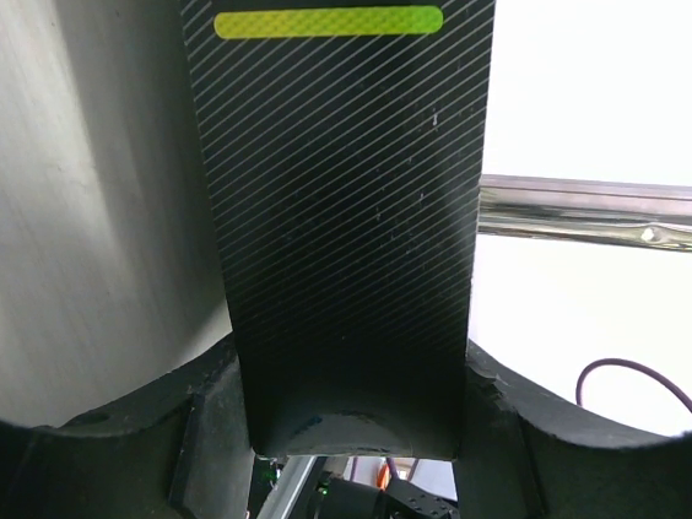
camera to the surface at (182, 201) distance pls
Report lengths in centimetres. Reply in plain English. Measured from the camera, the surface at (182, 201) is 13.0 centimetres away.
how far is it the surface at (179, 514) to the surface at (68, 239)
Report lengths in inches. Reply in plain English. The Euclidean distance from the surface at (179, 514) to the surface at (68, 239) measures 2.3 inches.
